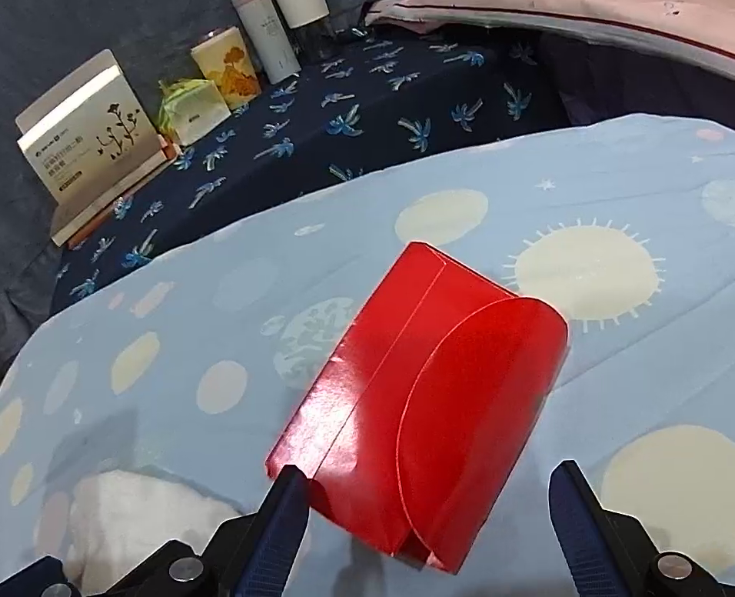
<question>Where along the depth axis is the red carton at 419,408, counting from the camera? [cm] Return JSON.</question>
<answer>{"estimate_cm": 12.4}</answer>
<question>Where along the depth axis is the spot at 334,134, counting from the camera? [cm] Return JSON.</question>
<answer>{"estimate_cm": 51.2}</answer>
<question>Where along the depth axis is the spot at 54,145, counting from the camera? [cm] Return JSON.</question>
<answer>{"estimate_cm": 63.7}</answer>
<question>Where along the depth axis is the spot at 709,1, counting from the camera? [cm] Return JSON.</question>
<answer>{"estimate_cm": 33.7}</answer>
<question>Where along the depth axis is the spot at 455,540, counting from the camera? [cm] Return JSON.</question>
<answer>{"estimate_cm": 12.1}</answer>
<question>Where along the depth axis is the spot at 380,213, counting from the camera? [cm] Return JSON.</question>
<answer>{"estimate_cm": 27.0}</answer>
